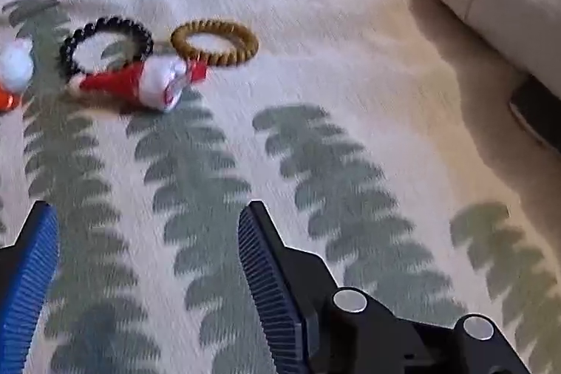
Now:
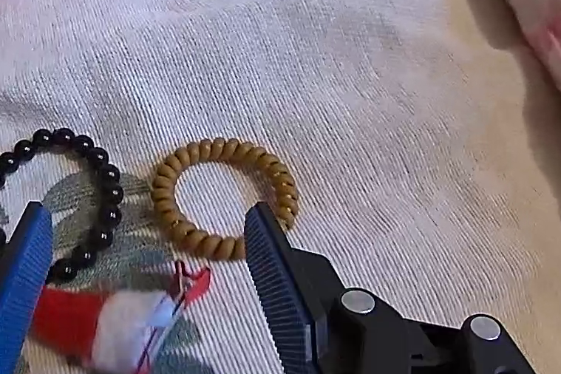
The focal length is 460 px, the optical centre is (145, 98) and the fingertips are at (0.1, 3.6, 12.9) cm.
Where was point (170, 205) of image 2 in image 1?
[183, 44]
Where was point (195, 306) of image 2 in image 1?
[199, 85]
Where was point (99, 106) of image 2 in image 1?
[138, 3]
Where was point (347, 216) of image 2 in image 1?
[288, 55]
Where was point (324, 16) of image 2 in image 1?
out of view
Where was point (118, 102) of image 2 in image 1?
[150, 2]
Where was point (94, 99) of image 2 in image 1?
[135, 0]
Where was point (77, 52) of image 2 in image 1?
out of view
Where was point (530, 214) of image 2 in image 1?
[417, 56]
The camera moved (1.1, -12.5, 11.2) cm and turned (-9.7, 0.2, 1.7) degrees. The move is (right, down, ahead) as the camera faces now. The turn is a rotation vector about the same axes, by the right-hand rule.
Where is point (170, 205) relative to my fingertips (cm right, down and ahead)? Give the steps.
Match in image 1: (183, 44)
Lens distortion: small
With the camera's turn undone = (183, 44) rotated by (9.7, -0.2, -1.7) degrees = (180, -38)
Shift in y = -38 − 205 = -243 px
Pixels from centre = -38 − 98 = -136 px
Depth = (focal length × move down − pixels from centre × move ahead) ÷ shift = (460 × (-12.5) − (-136) × 11.2) ÷ (-243) = (-5750 − (-1523.2)) ÷ (-243) = -4226.8 ÷ (-243) = 17.4 cm
Right of the camera = (x − centre x) × depth ÷ focal length = (170 − 145) × 17.4 ÷ 460 = 0.9 cm
Down from the camera = (y − centre y) × depth ÷ focal length = (205 − 98) × 17.4 ÷ 460 = 4.0 cm
From the fingertips = (right, down, depth) − fingertips = (0.9, 4.0, 17.4) − (0.1, 3.6, 12.9) = (0.8, 0.4, 4.5) cm
Is that point where the fingertips would close? no
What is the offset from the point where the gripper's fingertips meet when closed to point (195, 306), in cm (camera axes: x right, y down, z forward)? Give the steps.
Match in image 1: (199, 85)
Lens distortion: large, but it has little effect on this depth
With the camera's turn undone = (199, 85) rotated by (9.7, -0.2, -1.7) degrees = (197, 4)
Shift in y = 4 − 306 = -302 px
Pixels from centre = 4 − 98 = -94 px
Depth = (focal length × move down − pixels from centre × move ahead) ÷ shift = (460 × (-12.5) − (-94) × 11.2) ÷ (-302) = (-5750 − (-1052.8)) ÷ (-302) = -4697.2 ÷ (-302) = 15.6 cm
Right of the camera ≈ 1.8 cm
Down from the camera ≈ 7.6 cm
From the fingertips = (right, down, depth) − fingertips = (1.8, 7.6, 15.6) − (0.1, 3.6, 12.9) = (1.7, 4.0, 2.7) cm
Is that point where the fingertips would close? no
